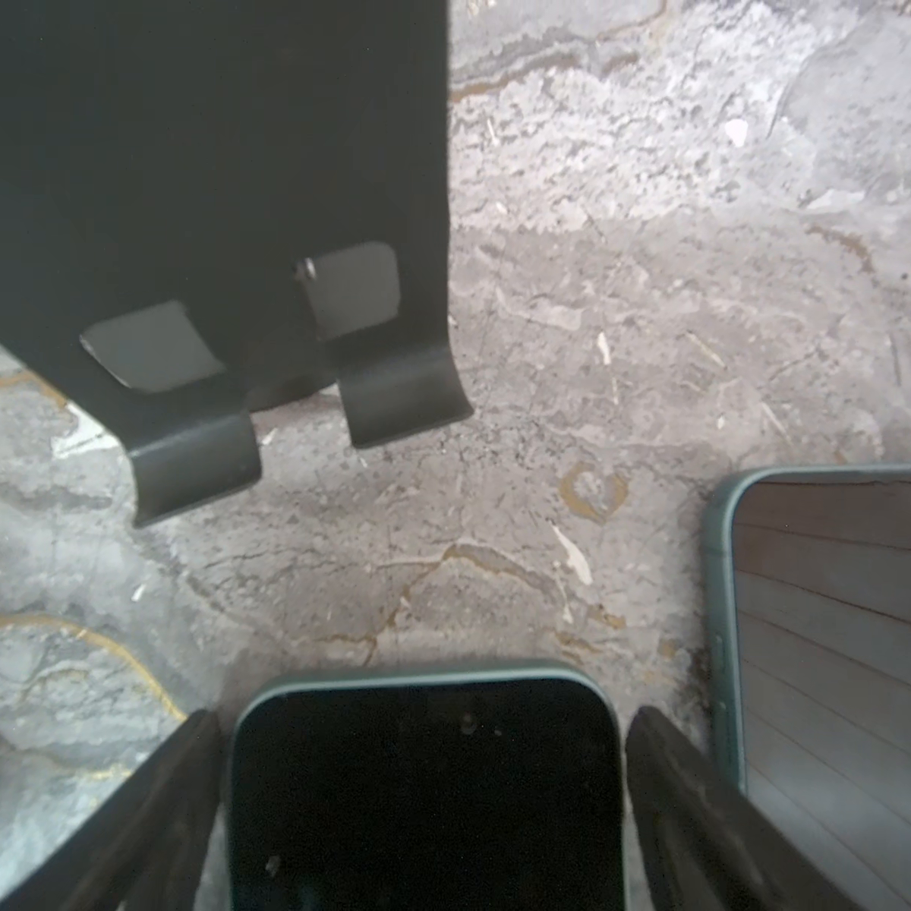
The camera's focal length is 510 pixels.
**Question:** Tell me the gap between the fingertips and the green-edged phone.
**Answer:** Distance is 1.3 cm.

**Question:** Tell me the gap between the fingertips and the empty black stand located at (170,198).
**Answer:** Distance is 8.9 cm.

